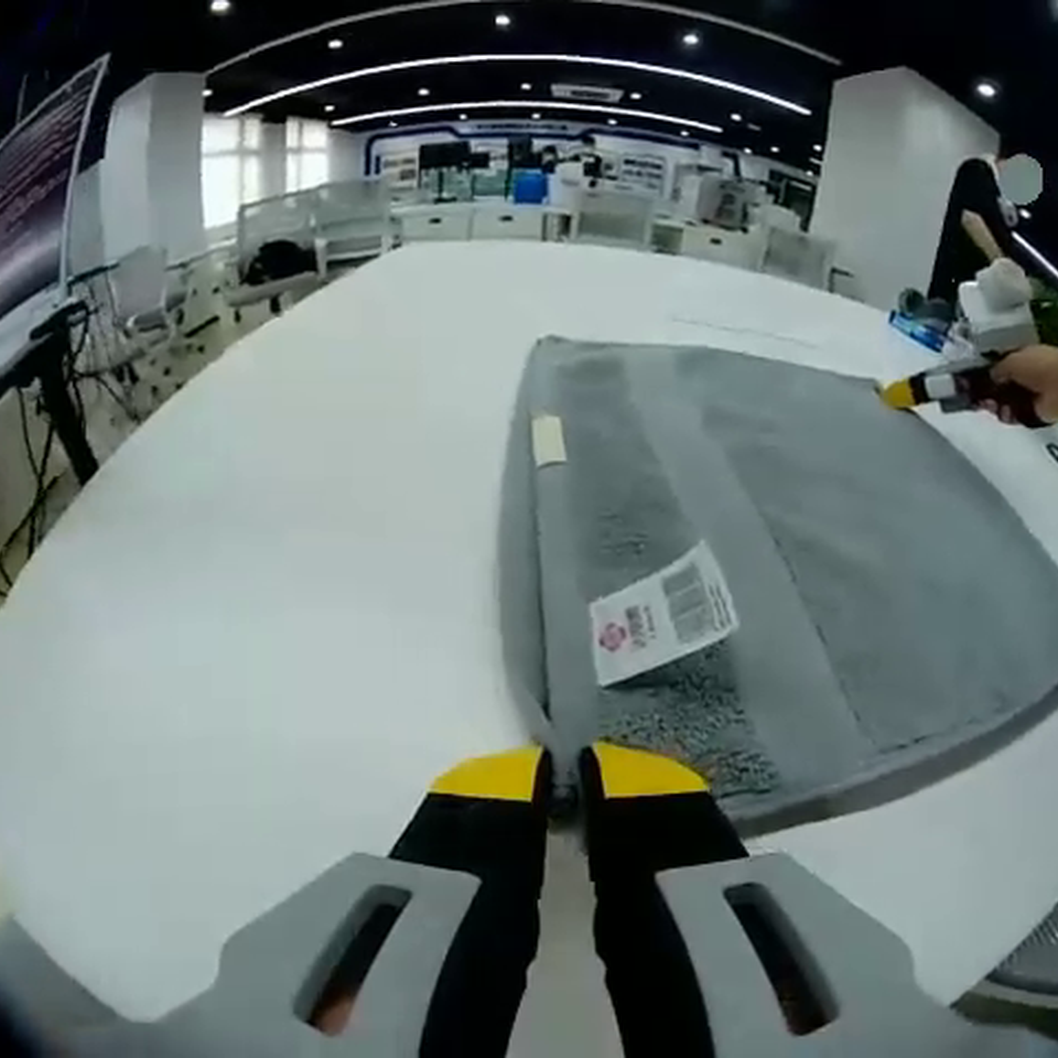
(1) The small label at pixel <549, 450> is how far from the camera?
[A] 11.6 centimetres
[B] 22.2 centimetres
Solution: B
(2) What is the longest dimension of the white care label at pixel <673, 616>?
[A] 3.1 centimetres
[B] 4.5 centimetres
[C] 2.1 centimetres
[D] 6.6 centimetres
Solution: B
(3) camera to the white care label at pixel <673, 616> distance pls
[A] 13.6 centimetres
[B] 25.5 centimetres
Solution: A
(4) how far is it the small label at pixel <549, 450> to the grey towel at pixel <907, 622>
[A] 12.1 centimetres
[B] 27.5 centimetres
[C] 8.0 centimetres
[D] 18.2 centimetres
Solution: D
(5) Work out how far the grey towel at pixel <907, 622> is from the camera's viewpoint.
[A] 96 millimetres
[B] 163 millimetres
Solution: B
